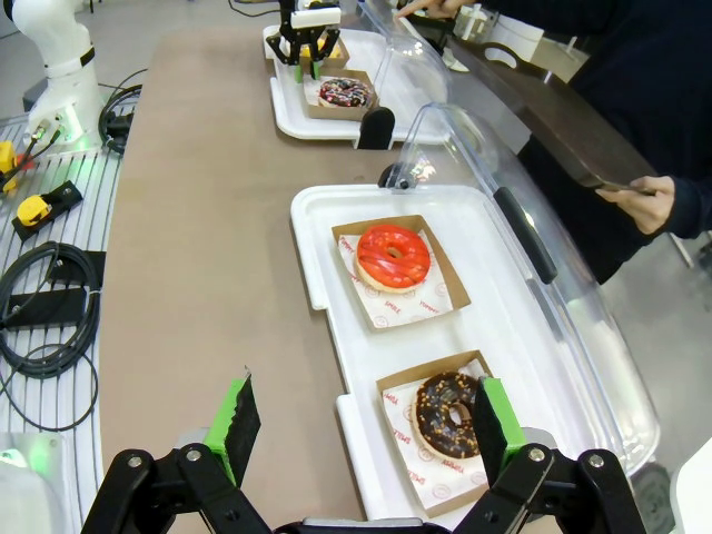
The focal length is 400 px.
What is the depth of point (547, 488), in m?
0.081
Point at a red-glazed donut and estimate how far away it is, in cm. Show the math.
Pixel: (392, 253)
Endpoints: (356, 258), (429, 258)
Size in pixels = 429 − 356 = 73 px
Actual size ≈ 9.0 cm
Distance = focal length × actual size ÷ size in pixels = 400 × 9.0 ÷ 73 = 49.3 cm
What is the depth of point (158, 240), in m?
0.458
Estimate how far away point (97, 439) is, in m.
0.428
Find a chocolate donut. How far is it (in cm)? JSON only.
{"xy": [446, 392], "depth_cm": 39.0}
